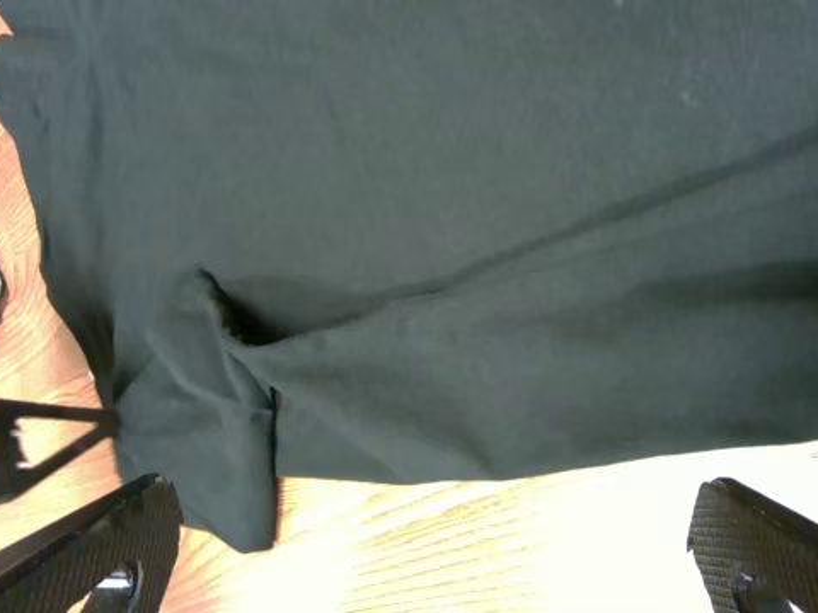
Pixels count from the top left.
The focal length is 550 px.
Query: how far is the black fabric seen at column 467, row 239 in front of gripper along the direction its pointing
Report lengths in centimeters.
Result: 19.2 centimeters
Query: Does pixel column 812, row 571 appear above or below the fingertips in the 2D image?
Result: below
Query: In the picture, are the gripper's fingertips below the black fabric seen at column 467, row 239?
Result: yes
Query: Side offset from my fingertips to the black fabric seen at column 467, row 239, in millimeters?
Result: 15 millimeters to the right
